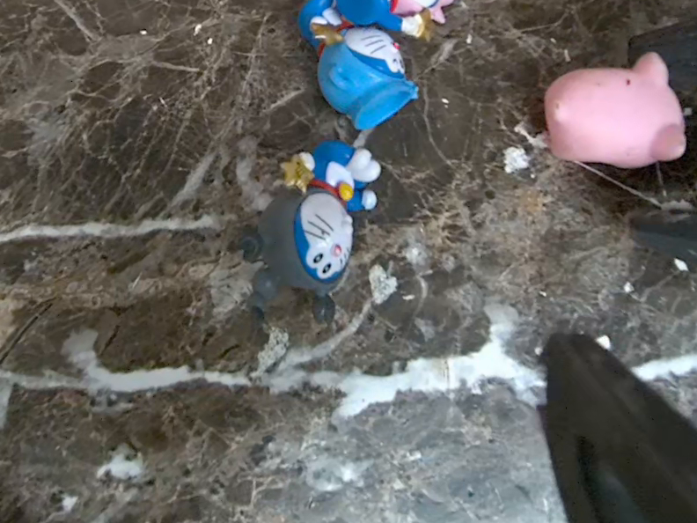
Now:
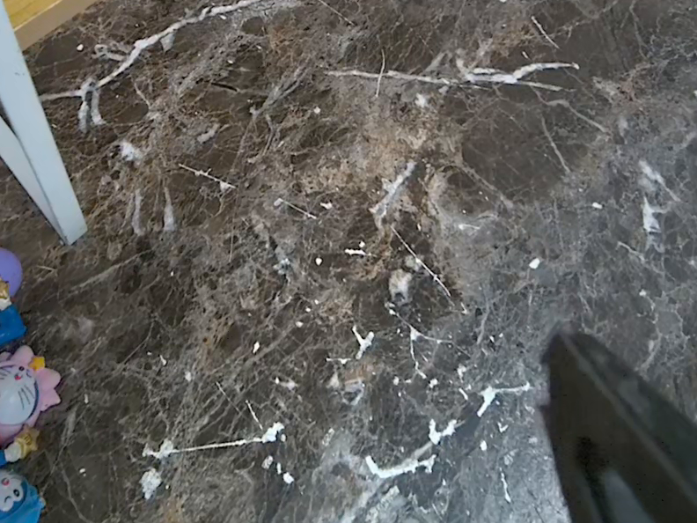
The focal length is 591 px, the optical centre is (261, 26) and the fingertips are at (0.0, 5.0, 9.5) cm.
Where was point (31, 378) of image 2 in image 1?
out of view
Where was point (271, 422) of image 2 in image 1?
[678, 196]
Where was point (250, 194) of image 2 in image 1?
out of view
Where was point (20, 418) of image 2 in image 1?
[424, 1]
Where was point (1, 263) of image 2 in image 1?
out of view
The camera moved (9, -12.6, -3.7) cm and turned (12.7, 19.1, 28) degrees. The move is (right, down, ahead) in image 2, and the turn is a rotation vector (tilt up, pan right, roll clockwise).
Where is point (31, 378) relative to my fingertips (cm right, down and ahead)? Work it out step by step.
Match in image 1: out of view, so can't triangulate
Depth ≈ 25.9 cm
Right of the camera ≈ -10.1 cm
Down from the camera ≈ 14.4 cm
Offset = (right, down, depth) − fingertips = (-10.1, 14.4, 25.9) − (0.0, 5.0, 9.5) = (-10.1, 9.4, 16.4) cm
Between the fingers? no
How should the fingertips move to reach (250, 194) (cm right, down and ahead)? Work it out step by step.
Match in image 1: out of view, so can't triangulate
Depth ≈ 33.4 cm
Right of the camera ≈ -0.6 cm
Down from the camera ≈ 8.9 cm
Offset = (right, down, depth) − fingertips = (-0.6, 8.9, 33.4) − (0.0, 5.0, 9.5) = (-0.6, 3.9, 23.9) cm
Between the fingers? no
